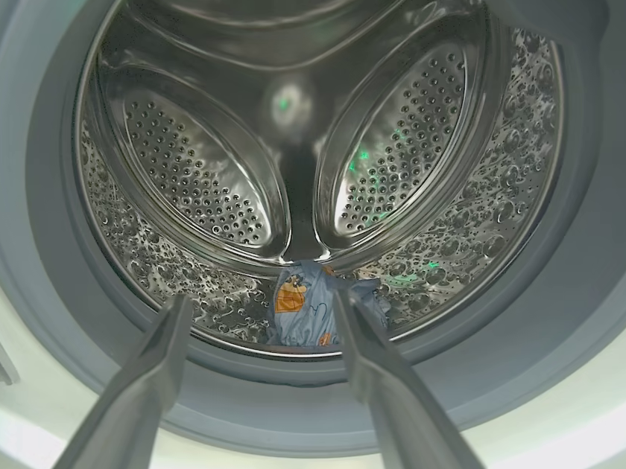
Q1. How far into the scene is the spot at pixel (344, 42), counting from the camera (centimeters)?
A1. approximately 43 cm

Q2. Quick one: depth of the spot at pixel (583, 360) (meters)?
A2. approximately 0.23 m

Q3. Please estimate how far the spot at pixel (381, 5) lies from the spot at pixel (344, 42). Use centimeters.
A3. approximately 5 cm

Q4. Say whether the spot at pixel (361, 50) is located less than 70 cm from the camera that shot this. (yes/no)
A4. yes

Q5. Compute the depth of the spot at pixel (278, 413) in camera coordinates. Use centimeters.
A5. approximately 25 cm

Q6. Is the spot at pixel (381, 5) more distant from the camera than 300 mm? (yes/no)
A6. yes

